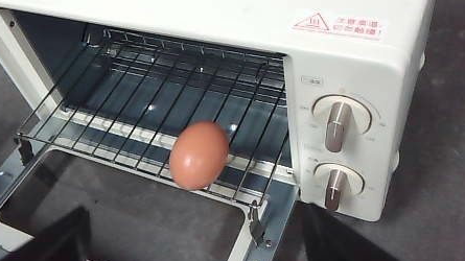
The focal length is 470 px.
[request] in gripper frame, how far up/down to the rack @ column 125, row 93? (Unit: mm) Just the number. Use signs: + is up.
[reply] -113
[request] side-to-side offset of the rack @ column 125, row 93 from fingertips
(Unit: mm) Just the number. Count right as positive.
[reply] -81
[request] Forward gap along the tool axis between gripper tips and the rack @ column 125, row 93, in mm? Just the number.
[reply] 416
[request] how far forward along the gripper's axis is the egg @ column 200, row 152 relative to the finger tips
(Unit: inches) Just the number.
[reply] 9.0
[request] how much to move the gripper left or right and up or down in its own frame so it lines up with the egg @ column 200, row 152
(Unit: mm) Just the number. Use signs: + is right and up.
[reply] 3, -96
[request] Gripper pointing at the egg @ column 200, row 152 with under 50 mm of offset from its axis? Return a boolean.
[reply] false
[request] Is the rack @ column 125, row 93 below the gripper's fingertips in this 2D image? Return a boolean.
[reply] false
